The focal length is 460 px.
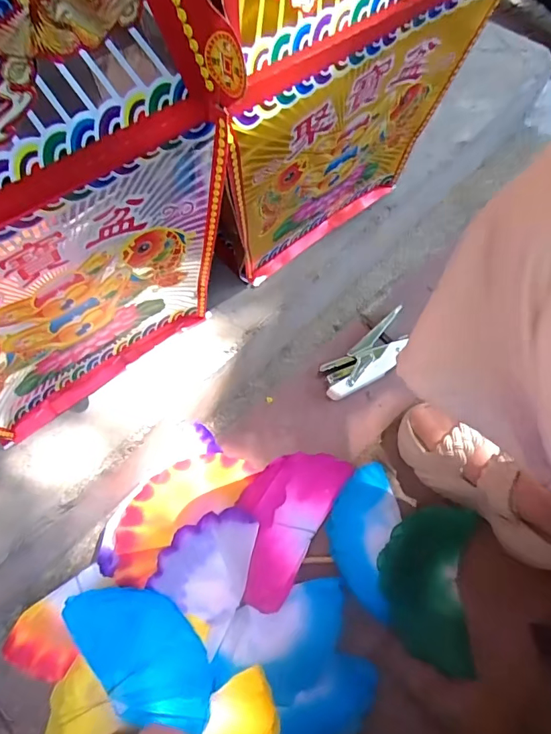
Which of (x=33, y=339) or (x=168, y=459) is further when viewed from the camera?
(x=168, y=459)

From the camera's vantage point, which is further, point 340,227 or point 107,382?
point 340,227

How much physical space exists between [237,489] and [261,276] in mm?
249

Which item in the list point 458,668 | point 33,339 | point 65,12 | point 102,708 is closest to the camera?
point 65,12

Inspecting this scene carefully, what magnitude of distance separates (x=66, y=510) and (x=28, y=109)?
0.34m

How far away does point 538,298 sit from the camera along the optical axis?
21.3cm

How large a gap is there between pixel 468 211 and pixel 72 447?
662mm

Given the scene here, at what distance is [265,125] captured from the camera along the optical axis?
0.33 metres

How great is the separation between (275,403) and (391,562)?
22.8 cm

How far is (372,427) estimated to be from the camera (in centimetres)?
59.2

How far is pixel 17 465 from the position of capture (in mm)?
443

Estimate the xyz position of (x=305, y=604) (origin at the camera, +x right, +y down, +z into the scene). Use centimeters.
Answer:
(3.1, 25.1, 48.8)

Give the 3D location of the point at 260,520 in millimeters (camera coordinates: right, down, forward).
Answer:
(-17, 174, 523)

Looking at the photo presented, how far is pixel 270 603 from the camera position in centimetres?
47.7

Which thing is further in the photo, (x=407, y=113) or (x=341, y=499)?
(x=341, y=499)

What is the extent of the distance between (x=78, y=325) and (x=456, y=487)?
1.461ft

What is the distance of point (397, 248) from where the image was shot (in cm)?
70.4

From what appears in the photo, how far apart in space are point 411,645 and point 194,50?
57.2 cm

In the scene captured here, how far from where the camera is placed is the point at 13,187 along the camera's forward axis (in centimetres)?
24.6

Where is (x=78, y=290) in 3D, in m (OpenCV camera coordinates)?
(-0.153, -0.059, 0.359)

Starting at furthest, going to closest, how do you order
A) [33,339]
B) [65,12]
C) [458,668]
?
[458,668]
[33,339]
[65,12]

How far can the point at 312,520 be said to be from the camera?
20.94 inches

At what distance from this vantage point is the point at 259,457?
1.855ft
